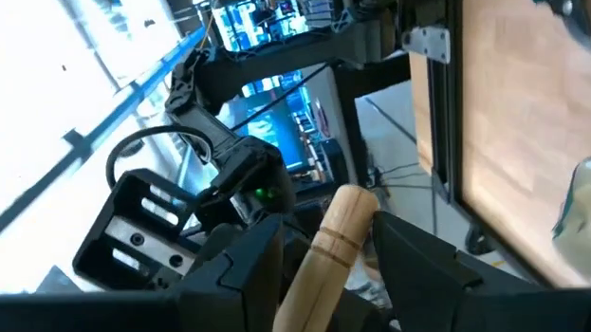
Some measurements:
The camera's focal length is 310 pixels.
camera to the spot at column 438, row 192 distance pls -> Looks like 672 millimetres.
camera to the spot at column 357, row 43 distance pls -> Looks like 453 millimetres.
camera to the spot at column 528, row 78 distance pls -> Looks like 358 millimetres.
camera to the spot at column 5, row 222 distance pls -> Looks like 2045 millimetres.
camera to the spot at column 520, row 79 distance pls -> Looks like 371 millimetres.
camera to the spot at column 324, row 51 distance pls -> Looks like 459 millimetres.
